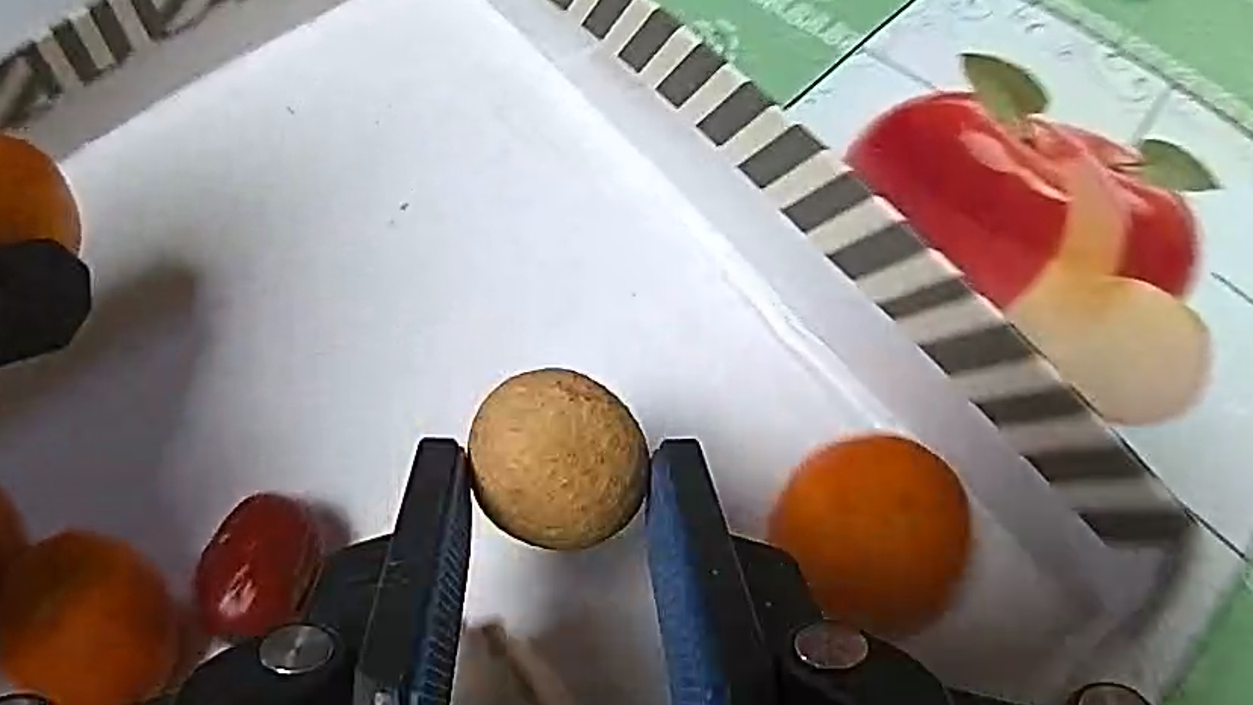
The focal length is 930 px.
Need depth of the tan ball seen at <557, 457> from the camera. 4.4 inches
How wide is the tan ball seen at <557, 457>, so I know how far to open the claw? 0.9 inches
